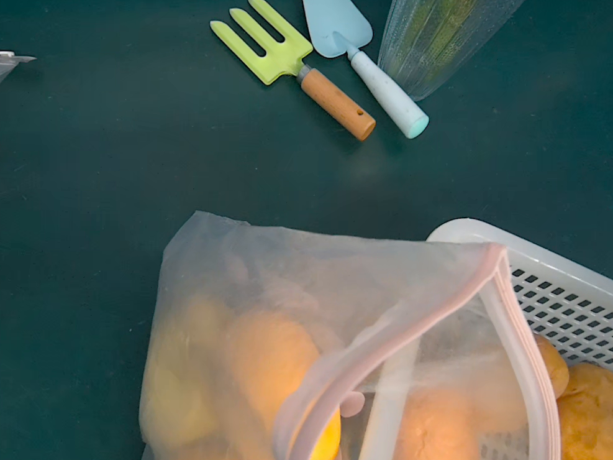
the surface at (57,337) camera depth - 28.9 centimeters
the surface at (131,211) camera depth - 32.8 centimeters
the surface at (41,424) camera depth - 27.1 centimeters
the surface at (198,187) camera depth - 34.7 centimeters
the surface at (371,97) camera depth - 41.6 centimeters
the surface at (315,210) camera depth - 36.5 centimeters
